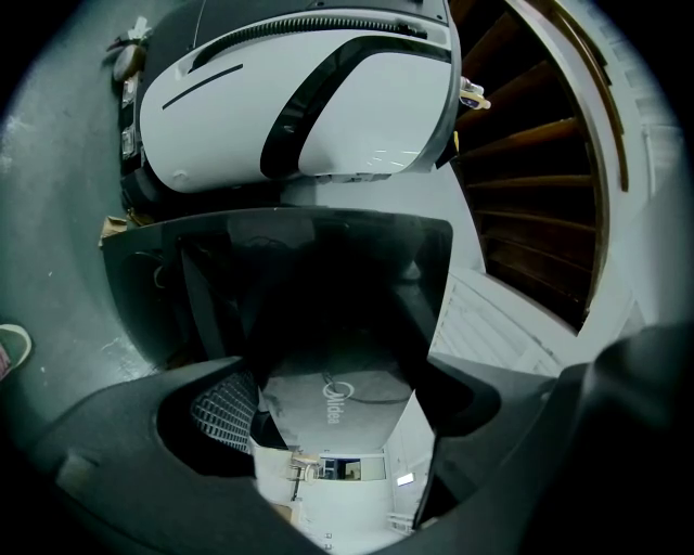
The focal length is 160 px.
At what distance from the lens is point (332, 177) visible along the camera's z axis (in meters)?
1.080

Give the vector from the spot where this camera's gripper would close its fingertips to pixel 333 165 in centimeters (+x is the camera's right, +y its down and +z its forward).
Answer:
(-3.8, -33.7, 26.2)

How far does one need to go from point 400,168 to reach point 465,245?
173.8 cm

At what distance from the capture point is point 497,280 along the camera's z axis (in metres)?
1.487

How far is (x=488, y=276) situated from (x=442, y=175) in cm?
127.3

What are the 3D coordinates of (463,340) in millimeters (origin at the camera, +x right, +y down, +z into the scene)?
(1854, 1021, 2141)

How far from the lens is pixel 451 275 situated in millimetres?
2268

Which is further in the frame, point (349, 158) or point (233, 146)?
point (349, 158)

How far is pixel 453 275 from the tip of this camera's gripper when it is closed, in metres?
2.667

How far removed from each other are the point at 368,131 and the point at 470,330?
2761mm

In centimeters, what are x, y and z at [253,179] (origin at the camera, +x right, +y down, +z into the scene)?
(-27.2, -28.7, 40.8)

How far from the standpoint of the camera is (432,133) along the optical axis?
10.34 inches

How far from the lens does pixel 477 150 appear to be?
898 mm

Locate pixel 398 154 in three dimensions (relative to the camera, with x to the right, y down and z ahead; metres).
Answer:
(0.126, -0.287, 0.324)

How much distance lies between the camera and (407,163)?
355mm

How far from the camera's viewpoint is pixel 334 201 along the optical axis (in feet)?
4.953

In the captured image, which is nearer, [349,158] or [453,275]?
[349,158]

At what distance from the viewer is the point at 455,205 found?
56.41 inches

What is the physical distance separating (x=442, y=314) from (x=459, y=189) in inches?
88.03

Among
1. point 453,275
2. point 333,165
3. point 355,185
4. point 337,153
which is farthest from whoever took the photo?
point 453,275

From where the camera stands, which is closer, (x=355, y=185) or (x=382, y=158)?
(x=382, y=158)

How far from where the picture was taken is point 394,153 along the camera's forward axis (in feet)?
1.052

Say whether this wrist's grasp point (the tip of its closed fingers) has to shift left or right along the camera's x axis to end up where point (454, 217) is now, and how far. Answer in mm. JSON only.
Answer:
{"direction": "right", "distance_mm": 1151}

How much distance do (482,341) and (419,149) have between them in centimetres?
253.2

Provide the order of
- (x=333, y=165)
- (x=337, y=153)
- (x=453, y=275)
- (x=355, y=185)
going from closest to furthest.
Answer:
(x=337, y=153)
(x=333, y=165)
(x=355, y=185)
(x=453, y=275)

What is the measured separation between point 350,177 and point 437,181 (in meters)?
0.937
